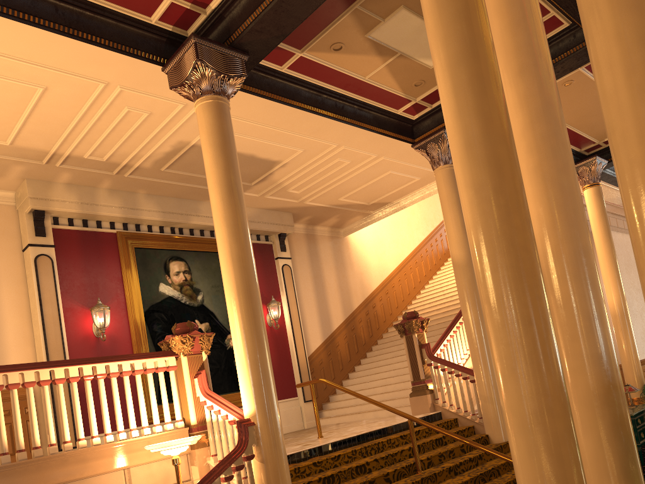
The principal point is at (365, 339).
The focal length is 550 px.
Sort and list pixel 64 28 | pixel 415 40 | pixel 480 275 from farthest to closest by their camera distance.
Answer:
pixel 415 40
pixel 64 28
pixel 480 275

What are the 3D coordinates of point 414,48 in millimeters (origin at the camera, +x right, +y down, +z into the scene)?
(555, -3641, 6845)

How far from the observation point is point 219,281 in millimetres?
11034

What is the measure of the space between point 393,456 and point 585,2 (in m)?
5.72

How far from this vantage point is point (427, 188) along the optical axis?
12375 mm

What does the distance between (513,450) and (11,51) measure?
6.46 meters

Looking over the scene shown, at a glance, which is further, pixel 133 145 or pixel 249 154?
pixel 249 154

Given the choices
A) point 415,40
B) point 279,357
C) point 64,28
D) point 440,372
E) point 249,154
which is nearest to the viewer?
point 64,28

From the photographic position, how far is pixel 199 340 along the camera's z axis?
6.36 metres

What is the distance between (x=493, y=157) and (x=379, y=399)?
29.0ft

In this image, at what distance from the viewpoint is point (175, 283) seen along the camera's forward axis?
10331 mm

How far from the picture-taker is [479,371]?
8499 mm

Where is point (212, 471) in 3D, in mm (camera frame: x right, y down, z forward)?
(-1369, 1195, 4958)

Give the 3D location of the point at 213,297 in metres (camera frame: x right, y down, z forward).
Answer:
(-3.02, -0.83, 10.87)

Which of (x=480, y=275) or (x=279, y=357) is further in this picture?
(x=279, y=357)

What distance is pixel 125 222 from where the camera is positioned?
9.84 m

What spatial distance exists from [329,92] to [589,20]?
17.9ft

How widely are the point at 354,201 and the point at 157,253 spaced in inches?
175

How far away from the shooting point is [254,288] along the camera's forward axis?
5520mm

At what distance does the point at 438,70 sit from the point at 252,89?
167 inches

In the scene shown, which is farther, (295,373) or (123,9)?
(295,373)

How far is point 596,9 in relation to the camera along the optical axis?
2472 mm

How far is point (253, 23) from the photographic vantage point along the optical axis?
5.42 metres
